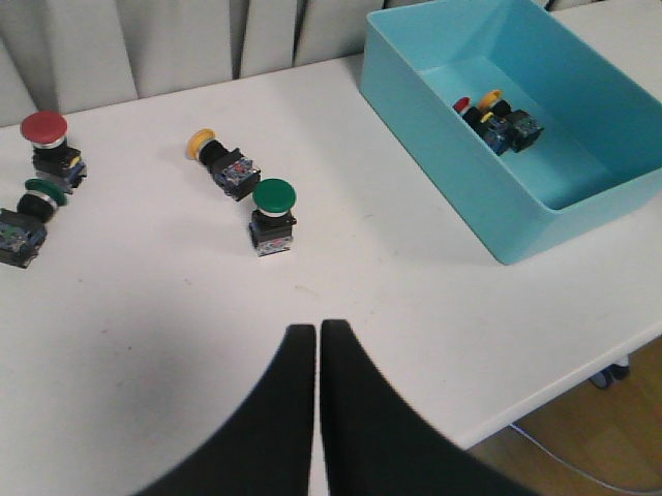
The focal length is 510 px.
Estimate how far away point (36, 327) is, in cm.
41.7
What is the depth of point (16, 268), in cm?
44.4
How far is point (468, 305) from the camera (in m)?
0.489
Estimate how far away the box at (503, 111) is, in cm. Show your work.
Real size ≈ 25.2 cm
Opposite edges: (427, 174), (585, 44)
Size in pixels = √((585 - 427)² + (174 - 44)²) = 205 px
Distance = focal length × real size / size in pixels = 510 × 25.2 / 205 = 62.7 cm
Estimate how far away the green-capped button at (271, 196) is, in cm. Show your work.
Real size ≈ 3.7 cm
Opposite edges: (252, 196), (295, 196)
Size in pixels = 295 - 252 = 43 px
Distance = focal length × real size / size in pixels = 510 × 3.7 / 43 = 43.9 cm
